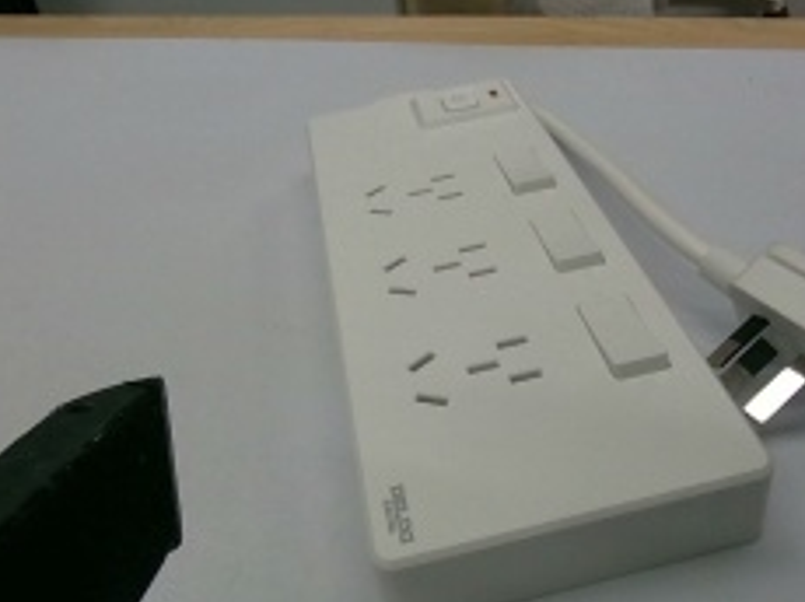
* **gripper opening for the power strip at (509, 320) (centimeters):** 8.3
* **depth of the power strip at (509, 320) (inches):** 7.9
